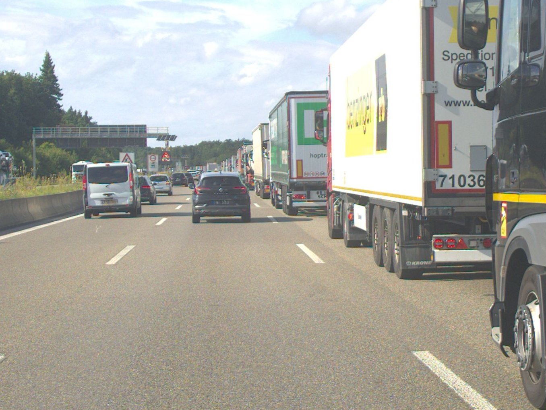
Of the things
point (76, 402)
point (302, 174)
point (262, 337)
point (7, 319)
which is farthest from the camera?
point (302, 174)

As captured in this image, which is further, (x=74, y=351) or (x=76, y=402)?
(x=74, y=351)

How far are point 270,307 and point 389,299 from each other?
1705mm

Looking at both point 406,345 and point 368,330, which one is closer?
point 406,345

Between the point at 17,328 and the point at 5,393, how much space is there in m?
4.06

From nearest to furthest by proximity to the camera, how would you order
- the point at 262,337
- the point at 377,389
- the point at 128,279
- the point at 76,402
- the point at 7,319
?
1. the point at 76,402
2. the point at 377,389
3. the point at 262,337
4. the point at 7,319
5. the point at 128,279

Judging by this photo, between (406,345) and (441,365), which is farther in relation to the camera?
(406,345)

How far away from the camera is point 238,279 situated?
63.6 feet

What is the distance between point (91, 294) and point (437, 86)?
4995 mm

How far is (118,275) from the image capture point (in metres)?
20.3

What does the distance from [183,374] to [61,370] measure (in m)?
1.04

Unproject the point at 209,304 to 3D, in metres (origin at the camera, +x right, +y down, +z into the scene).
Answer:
(-0.74, 1.14, 15.93)

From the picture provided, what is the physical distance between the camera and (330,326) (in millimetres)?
13770

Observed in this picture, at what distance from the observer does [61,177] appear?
5846 centimetres

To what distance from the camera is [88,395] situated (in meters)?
9.58

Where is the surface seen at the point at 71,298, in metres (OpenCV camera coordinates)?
(-2.44, 1.13, 16.70)

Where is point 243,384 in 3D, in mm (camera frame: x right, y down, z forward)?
(-210, 1290, 9978)

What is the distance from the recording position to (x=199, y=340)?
41.0 ft

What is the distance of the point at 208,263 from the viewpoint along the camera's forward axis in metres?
23.2

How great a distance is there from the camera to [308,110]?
145 ft

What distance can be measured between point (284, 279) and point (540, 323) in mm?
10849

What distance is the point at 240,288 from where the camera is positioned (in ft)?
59.0

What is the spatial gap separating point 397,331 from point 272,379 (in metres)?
3.29
